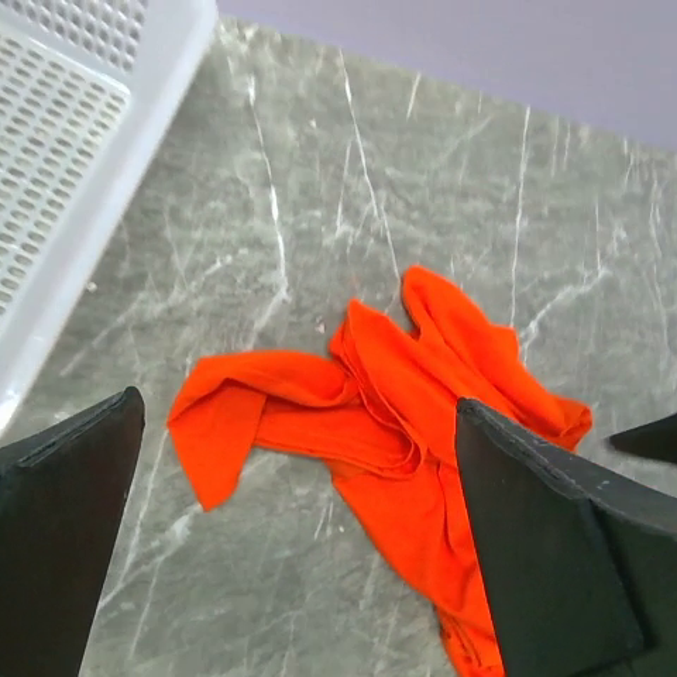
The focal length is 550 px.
[request] Compute the distance along the gripper's forward axis from the finger tips to the cloth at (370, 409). Roughly is fine.
[reply] 15 centimetres
[request] How much reach is still needed along the approach axis to get level with the basket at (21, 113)? Roughly is fine.
[reply] 30 centimetres
[request] What's the horizontal offset of the cloth from the tool tip in this view? Roughly is fine.
[reply] 4 centimetres to the right
[request] Lateral offset, tool tip to the basket? Roughly is fine.
[reply] 22 centimetres to the left
